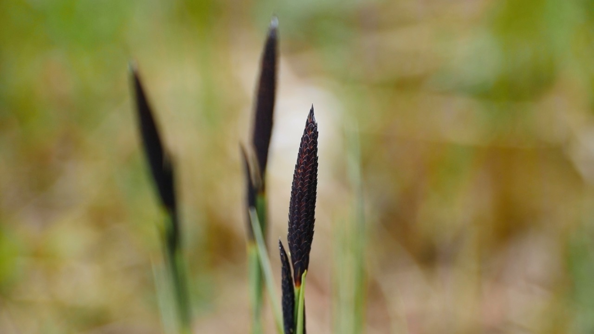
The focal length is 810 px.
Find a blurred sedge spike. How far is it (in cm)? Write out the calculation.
Location: (157, 154)
Endpoints: (132, 67), (178, 241)
Size in pixels = sqrt((178 - 132)^2 + (241 - 67)^2) = 180 px
Physical size ≈ 2.7 cm
Depth = focal length * physical size / size in pixels = 810 * 2.7 / 180 = 12.2 cm
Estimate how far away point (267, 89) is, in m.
0.111
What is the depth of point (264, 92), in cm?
11.1
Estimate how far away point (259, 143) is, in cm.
11.2
